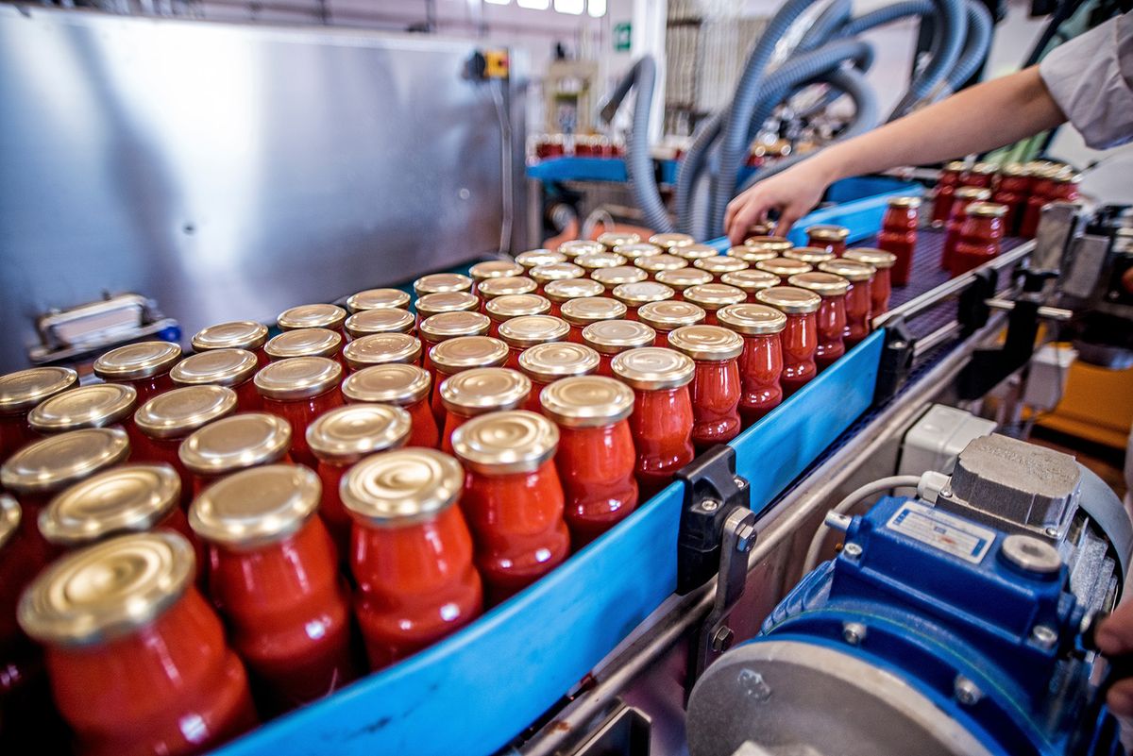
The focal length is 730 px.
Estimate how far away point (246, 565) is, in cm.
28.7
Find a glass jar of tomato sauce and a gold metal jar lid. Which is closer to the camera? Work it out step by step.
Glass jar of tomato sauce: at (278, 580), depth ≈ 29.1 cm
Gold metal jar lid: at (108, 589), depth ≈ 25.7 cm
Comparison: 25.7 < 29.1
Closer to the camera: gold metal jar lid
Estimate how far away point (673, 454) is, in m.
0.407
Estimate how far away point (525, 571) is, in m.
0.337
